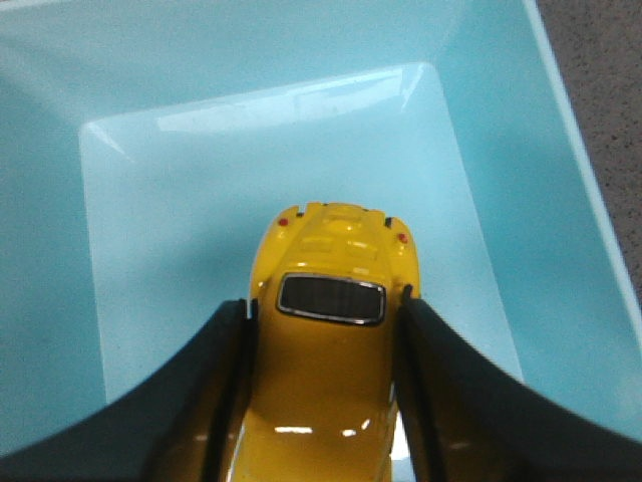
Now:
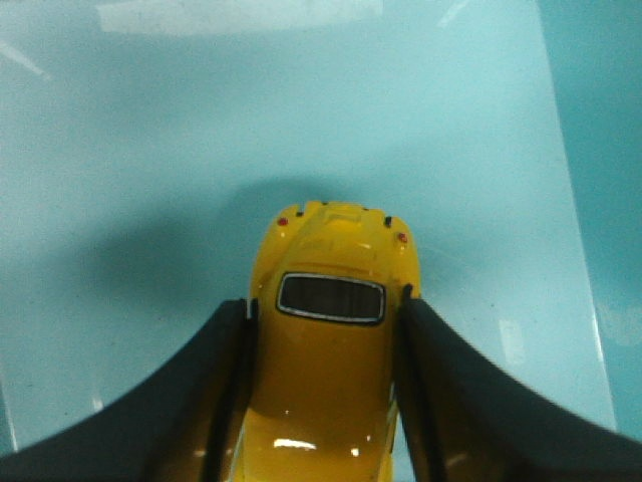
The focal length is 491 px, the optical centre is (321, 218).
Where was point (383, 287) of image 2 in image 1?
moved
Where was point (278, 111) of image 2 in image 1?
[279, 174]
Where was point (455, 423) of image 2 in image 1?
on the gripper
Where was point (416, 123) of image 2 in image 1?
[371, 178]
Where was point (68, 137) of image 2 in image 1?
[147, 194]
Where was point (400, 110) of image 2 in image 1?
[360, 170]
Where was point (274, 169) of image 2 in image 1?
[276, 210]
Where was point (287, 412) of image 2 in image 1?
moved
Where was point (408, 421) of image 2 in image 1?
on the gripper
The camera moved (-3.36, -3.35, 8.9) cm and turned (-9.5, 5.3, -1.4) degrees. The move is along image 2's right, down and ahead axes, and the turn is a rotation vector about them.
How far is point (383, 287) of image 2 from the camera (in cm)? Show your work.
In image 1: it moved, so can't triangulate
Estimated depth ≈ 11.6 cm
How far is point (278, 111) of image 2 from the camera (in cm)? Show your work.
In image 1: (279, 174)
Lens distortion: small
Without the rotation = (279, 174) rotated by (9.5, -5.3, 1.4) degrees = (233, 87)
Parallax in x = 233 - 278 = -45 px
Pixels from centre = 233 - 321 = -88 px
Depth = (focal length × move right - pixels from centre × move ahead) / parallax = (491 × (-3.36) - (-88) × 8.9) / (-45) = (-1649.76 - (-783.2)) / (-45) = -866.56 / (-45) = 19.3 cm
